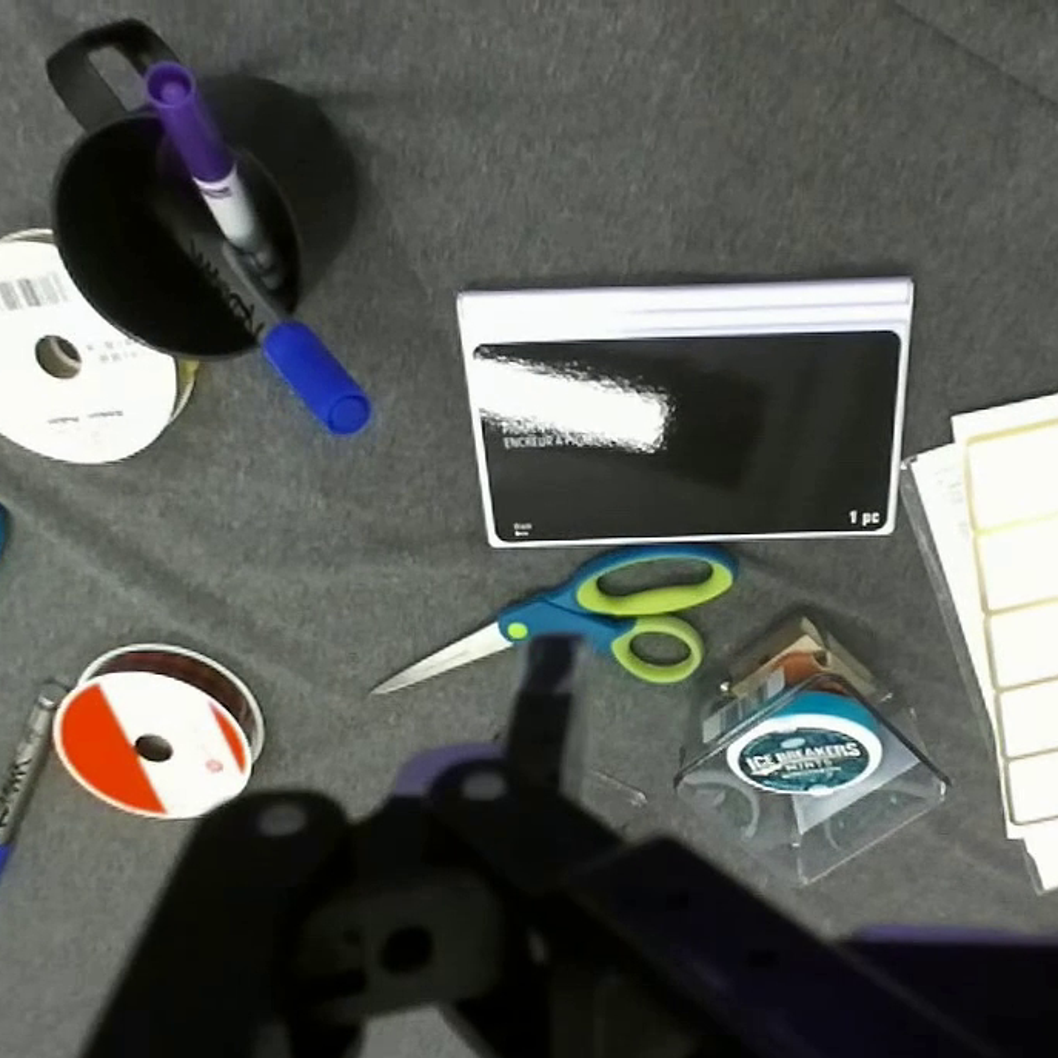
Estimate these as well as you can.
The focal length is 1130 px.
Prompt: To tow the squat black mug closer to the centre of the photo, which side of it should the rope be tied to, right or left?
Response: right

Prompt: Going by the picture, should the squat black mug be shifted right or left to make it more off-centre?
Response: left

